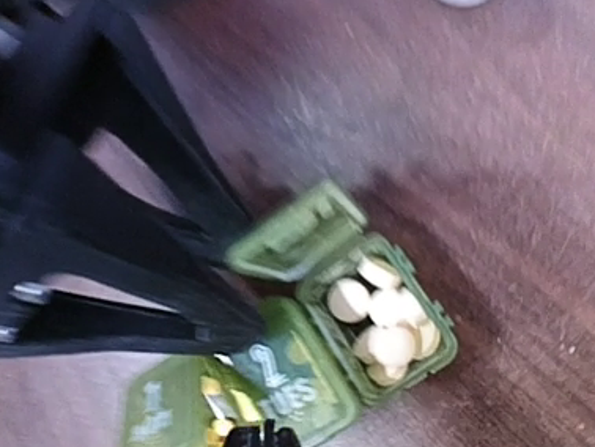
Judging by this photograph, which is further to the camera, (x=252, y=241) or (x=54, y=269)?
(x=252, y=241)

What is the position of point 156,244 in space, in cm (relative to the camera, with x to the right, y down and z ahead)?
(-2.9, 0.5, 10.7)

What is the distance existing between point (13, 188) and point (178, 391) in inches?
3.08

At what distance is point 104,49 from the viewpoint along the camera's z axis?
4.53 inches

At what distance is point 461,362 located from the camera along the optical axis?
0.148 meters

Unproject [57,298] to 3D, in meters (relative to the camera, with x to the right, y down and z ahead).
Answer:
(-0.057, 0.019, 0.119)

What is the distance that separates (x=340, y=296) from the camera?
0.143m

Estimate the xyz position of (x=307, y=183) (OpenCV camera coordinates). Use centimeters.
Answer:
(0.3, -1.3, 17.3)

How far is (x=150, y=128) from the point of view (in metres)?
0.126

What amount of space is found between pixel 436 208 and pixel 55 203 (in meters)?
0.112

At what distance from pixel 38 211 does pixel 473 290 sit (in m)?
0.119

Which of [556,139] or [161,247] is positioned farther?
[556,139]

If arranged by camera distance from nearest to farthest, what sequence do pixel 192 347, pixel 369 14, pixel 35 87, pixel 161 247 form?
pixel 35 87, pixel 161 247, pixel 192 347, pixel 369 14

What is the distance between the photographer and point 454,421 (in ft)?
0.477

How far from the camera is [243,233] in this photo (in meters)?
0.148

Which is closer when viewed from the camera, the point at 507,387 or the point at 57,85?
the point at 57,85

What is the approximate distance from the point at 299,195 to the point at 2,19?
106 millimetres

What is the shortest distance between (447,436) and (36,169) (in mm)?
130

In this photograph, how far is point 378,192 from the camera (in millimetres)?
165

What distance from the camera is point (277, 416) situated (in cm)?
13.5

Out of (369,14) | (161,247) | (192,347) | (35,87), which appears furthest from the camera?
(369,14)

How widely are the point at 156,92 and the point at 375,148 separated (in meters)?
0.074

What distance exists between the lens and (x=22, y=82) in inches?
3.42
